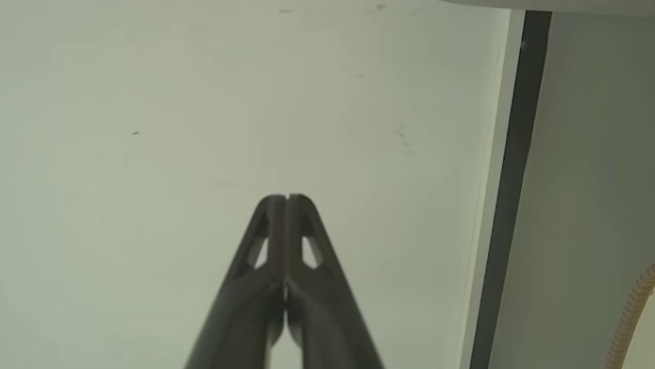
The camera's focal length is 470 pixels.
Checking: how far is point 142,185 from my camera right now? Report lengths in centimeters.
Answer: Point 142,185 sits about 64.7 cm away.
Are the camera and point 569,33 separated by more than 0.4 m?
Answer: yes
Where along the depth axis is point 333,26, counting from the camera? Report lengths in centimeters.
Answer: Looks like 59.8 cm.
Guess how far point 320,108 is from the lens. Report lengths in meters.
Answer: Roughly 0.640 m from the viewpoint.
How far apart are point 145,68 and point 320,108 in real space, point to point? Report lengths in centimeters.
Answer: The distance is about 23.7 cm.
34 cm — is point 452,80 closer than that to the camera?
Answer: no
